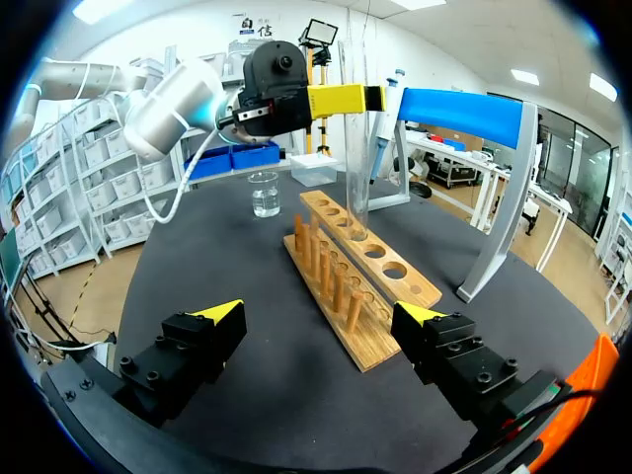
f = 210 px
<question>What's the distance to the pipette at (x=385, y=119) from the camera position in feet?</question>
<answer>Around 1 foot</answer>
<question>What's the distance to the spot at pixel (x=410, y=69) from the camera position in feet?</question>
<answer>Around 8 feet</answer>
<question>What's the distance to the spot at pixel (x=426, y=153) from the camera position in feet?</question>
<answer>Around 9 feet</answer>
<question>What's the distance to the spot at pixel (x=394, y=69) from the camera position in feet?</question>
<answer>Around 7 feet</answer>
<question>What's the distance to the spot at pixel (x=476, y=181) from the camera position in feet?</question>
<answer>Around 10 feet</answer>
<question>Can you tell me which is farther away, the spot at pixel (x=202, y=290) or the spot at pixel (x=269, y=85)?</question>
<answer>The spot at pixel (x=202, y=290)</answer>
